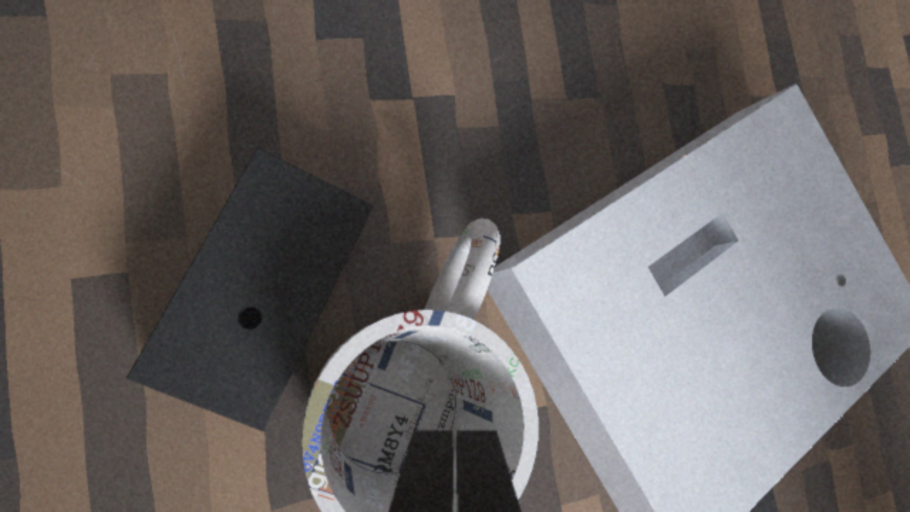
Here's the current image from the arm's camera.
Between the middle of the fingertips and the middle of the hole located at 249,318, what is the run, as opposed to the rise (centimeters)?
5.7

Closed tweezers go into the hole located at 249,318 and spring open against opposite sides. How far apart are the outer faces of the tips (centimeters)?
0.8

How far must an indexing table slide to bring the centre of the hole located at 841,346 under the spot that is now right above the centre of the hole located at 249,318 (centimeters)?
25.0

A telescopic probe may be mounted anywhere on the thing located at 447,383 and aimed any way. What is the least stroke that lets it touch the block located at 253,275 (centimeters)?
0.8

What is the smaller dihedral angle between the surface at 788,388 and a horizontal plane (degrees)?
0

